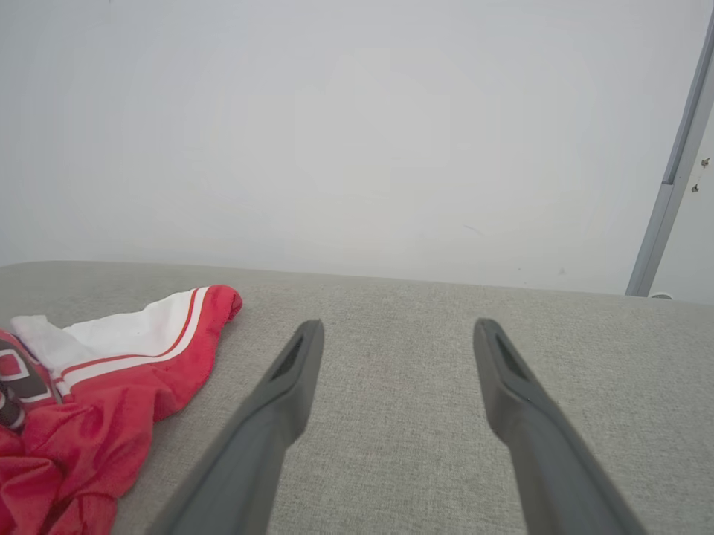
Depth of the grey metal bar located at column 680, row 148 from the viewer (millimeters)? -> Maybe 476 mm.
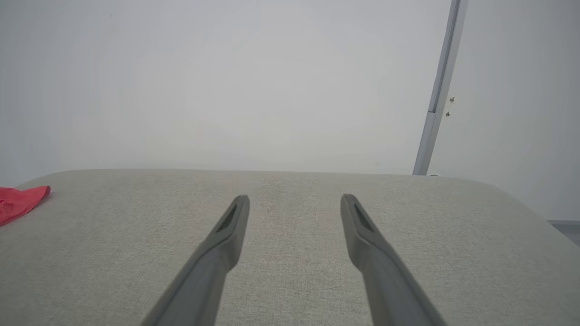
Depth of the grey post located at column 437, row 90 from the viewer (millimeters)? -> Maybe 562 mm.
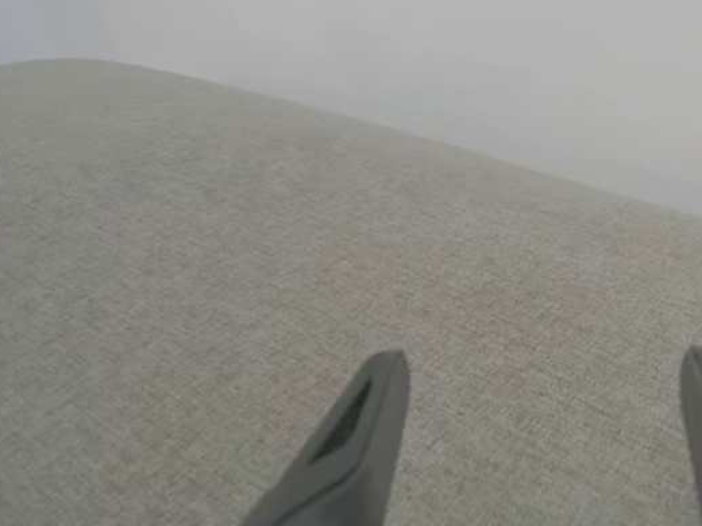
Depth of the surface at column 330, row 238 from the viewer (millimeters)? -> Maybe 288 mm.
